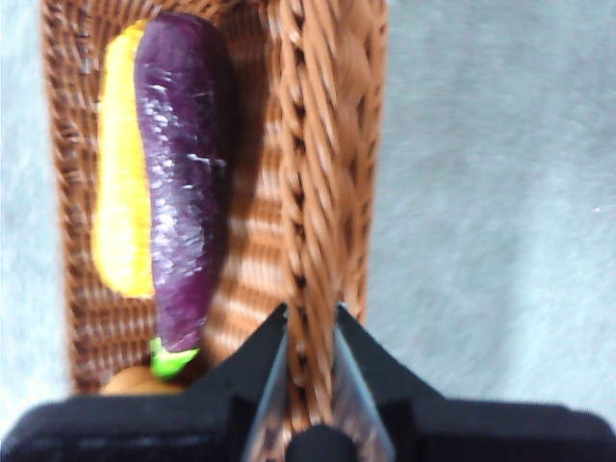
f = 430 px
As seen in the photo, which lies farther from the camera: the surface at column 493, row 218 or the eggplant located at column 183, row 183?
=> The more distant is the surface at column 493, row 218.
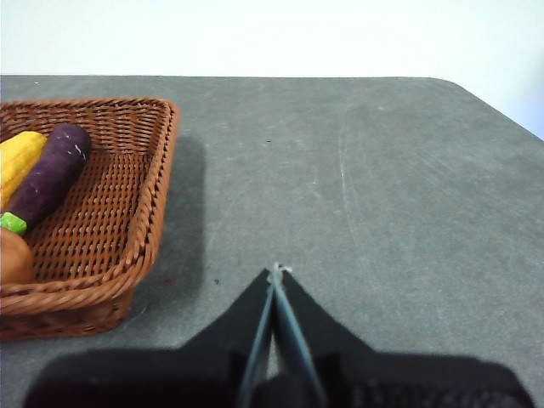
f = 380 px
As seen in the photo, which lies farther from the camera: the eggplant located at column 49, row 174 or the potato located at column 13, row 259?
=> The more distant is the eggplant.
